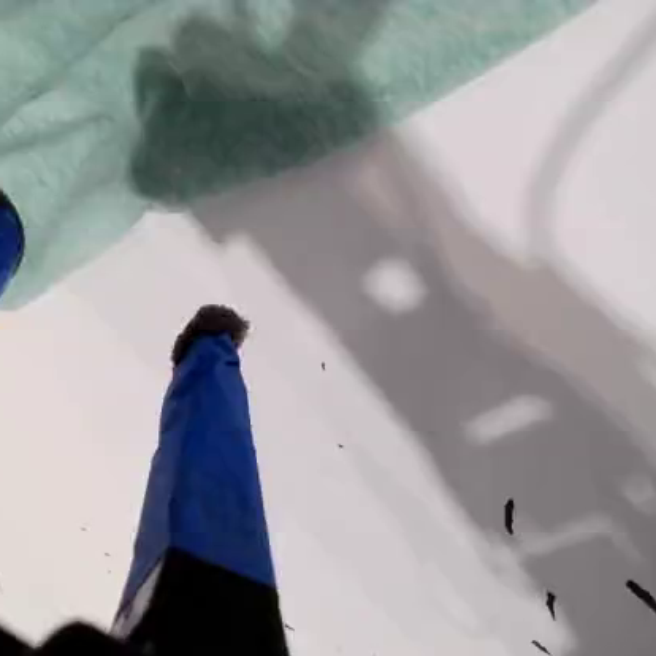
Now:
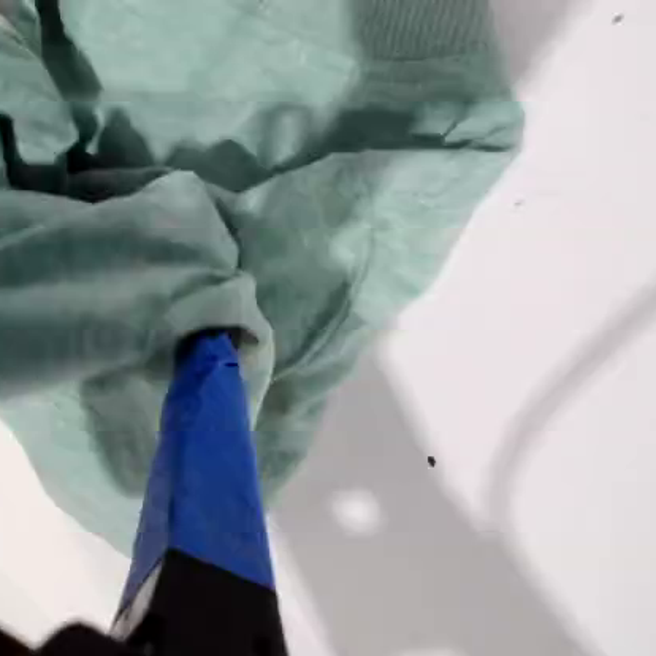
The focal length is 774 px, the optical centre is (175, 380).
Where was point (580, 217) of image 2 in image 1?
out of view
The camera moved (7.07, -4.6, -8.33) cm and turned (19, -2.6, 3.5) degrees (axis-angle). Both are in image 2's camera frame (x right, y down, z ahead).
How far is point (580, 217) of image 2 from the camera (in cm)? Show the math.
Match in image 1: out of view, so can't triangulate
Estimated depth ≈ 17.2 cm
